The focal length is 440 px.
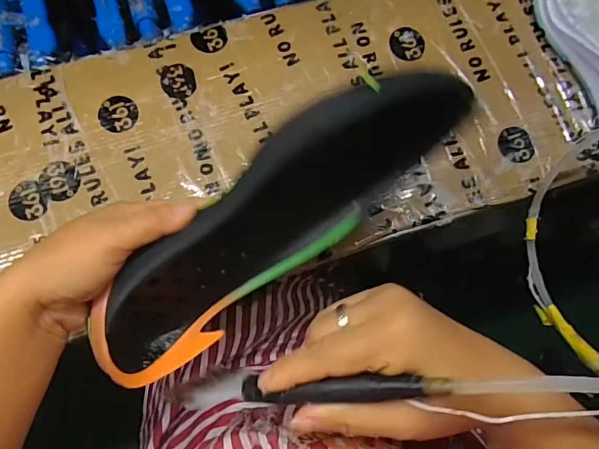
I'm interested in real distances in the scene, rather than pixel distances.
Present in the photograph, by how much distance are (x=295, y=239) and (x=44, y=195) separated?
218 mm

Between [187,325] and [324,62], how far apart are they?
259 millimetres

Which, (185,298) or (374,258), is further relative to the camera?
(374,258)

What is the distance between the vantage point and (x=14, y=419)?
232 millimetres

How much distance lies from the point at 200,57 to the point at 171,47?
29mm

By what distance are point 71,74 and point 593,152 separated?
1.557ft

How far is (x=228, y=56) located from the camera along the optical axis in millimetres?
394

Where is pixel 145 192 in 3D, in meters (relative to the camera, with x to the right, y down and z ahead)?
(-0.130, -0.027, 0.363)

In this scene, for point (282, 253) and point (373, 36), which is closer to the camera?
point (282, 253)

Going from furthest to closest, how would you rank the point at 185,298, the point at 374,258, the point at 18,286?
the point at 374,258 → the point at 185,298 → the point at 18,286

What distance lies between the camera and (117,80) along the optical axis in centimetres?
38.0

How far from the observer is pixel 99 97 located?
37.5 centimetres

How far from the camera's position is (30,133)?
0.362 m

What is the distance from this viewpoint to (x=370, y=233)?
0.375 m

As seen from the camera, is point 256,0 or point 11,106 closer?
point 11,106

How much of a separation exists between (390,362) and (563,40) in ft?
1.208

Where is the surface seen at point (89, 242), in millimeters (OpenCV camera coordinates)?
(-113, 10, 229)

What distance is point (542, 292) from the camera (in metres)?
0.407

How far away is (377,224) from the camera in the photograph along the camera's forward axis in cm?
37.8

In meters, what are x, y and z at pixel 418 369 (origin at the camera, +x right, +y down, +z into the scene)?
(0.054, 0.066, 0.203)

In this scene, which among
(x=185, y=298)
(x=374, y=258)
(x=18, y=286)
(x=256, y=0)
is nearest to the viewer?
(x=18, y=286)

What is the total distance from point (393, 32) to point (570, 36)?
0.154 meters

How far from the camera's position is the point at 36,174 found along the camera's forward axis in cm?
35.7
